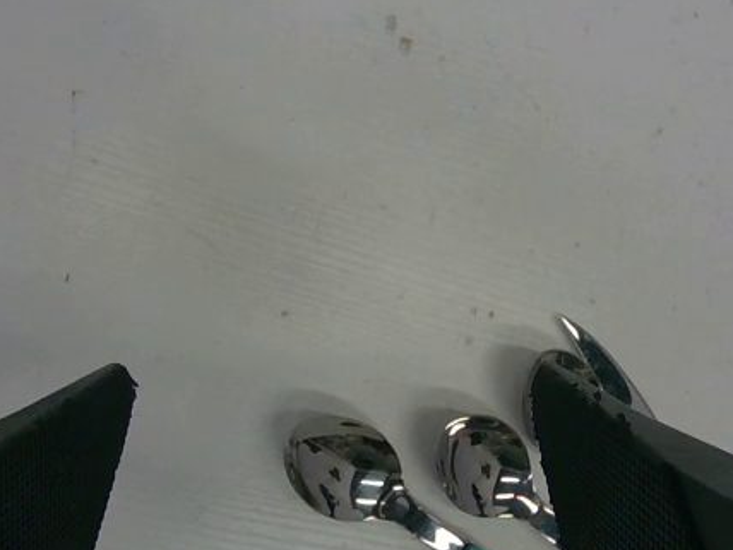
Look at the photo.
- depth reading for the spot at (470,93) (m): 0.311
- the spot at (490,377) behind the spot at (81,437) (depth) (m): 0.183
- the spot at (509,288) z-depth (m): 0.312
- distance camera to the spot at (71,329) (m): 0.270
- the spot at (509,288) distance from the spot at (71,329) (m): 0.193
